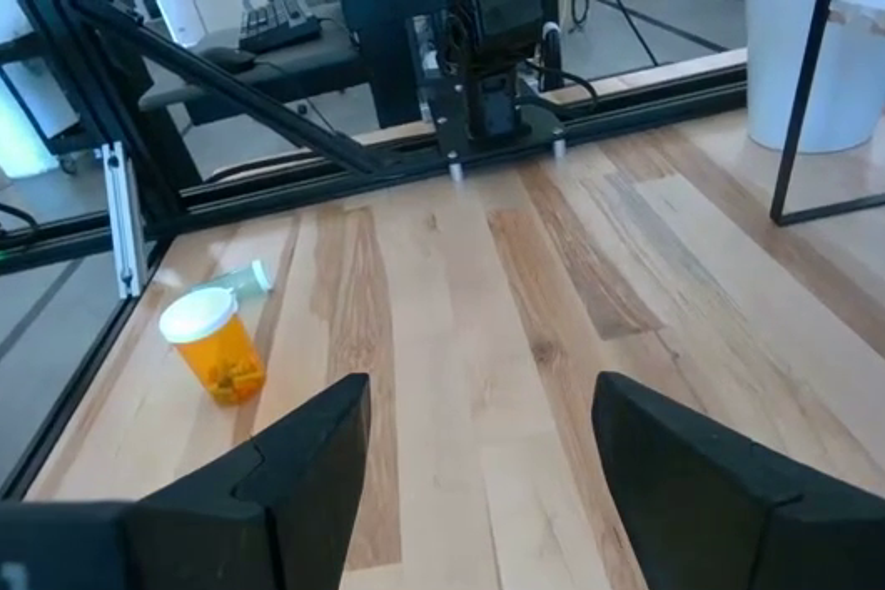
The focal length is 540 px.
How far ahead along the tool axis is the white cap at column 196, row 316 from the TCP? Reply in plain English.

About 0.205m.

I'm aiming for the white cap at column 196, row 316: left or right from here? Reply in plain English.

Left.

